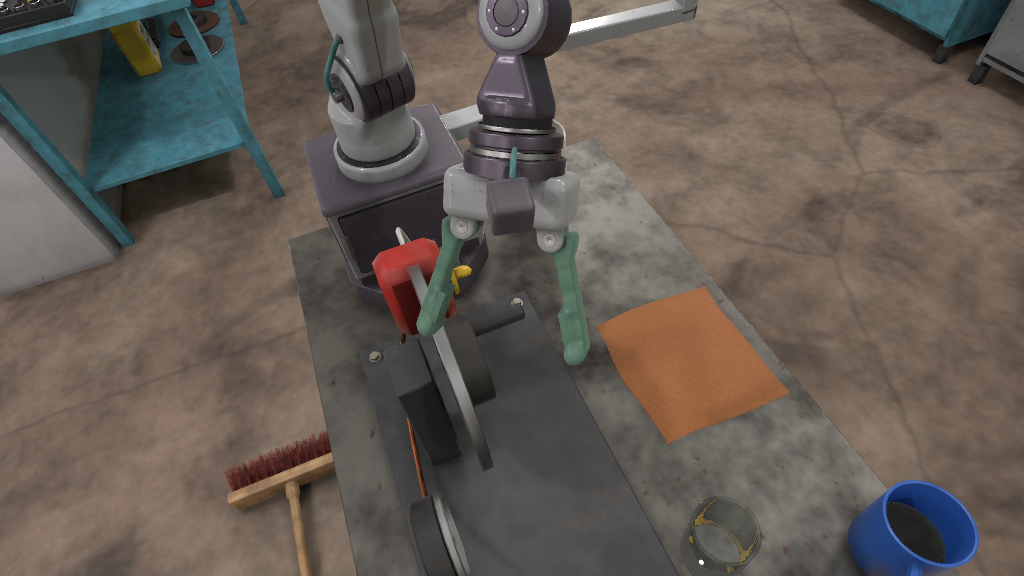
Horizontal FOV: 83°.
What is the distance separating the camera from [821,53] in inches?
102.57

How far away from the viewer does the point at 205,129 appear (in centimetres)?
220.4

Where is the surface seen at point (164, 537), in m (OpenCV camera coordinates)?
(-0.913, 0.656, 1.513)

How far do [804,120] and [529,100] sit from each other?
235.8 cm

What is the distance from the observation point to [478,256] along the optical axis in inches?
35.52

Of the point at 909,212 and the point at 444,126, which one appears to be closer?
the point at 444,126

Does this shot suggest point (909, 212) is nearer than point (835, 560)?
No

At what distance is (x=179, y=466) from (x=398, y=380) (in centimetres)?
140.4

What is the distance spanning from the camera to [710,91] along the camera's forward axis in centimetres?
250.5

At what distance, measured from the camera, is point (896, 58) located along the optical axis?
252.8 cm

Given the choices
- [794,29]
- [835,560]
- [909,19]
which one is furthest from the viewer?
[794,29]

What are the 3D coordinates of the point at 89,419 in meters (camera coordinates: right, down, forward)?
(-1.292, 0.402, 1.761)

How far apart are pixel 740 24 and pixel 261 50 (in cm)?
249.3

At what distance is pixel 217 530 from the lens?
1511 millimetres

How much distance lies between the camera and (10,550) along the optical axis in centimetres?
153.0

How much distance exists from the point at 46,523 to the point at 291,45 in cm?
249.5

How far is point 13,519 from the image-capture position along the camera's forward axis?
5.194ft

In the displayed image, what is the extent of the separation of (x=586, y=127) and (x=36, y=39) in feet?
6.023

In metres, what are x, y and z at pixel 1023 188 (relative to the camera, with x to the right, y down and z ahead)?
(1.768, -0.344, 1.989)

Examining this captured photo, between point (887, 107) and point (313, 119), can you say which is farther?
point (313, 119)

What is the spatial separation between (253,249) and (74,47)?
1.356 metres

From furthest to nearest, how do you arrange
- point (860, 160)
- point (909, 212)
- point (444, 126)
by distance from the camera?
point (860, 160)
point (909, 212)
point (444, 126)

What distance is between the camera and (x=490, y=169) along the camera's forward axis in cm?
36.4
